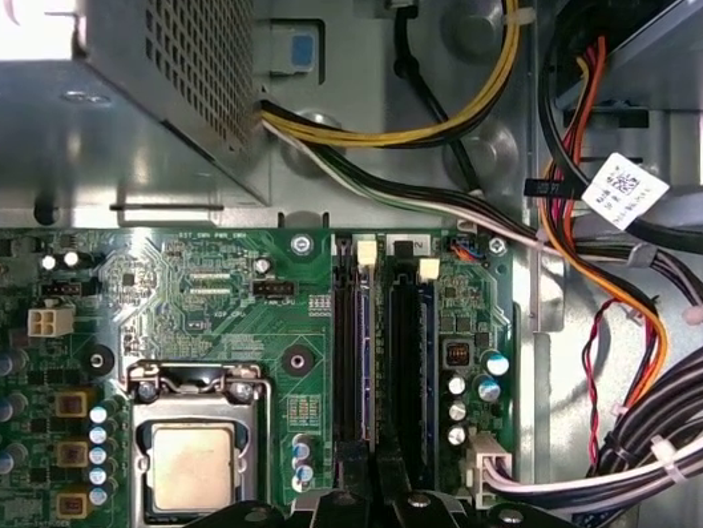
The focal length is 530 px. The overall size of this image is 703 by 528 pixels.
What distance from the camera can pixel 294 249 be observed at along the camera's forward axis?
19.6 cm

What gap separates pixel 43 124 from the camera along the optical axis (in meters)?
0.081

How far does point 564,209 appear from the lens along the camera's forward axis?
0.550 ft

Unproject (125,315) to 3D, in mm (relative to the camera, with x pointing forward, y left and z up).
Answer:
(194, 84, -19)

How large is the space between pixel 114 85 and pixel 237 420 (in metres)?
0.150

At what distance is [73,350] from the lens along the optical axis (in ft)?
0.635

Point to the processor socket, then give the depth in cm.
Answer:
(189, 464), 18.9 cm

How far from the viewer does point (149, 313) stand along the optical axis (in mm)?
194

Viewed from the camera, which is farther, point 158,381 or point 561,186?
point 158,381

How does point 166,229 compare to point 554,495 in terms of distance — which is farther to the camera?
point 166,229

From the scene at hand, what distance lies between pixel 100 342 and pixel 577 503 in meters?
0.166

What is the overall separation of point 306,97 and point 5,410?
0.163 m

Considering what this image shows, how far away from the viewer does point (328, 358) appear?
0.636 ft

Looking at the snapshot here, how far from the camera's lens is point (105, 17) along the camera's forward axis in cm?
6.0

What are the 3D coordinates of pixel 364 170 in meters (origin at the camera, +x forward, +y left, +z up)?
(0.192, -0.005, 0.034)

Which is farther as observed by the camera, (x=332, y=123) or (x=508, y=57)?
(x=332, y=123)

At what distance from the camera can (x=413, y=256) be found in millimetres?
188

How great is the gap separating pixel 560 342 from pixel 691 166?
0.085 m
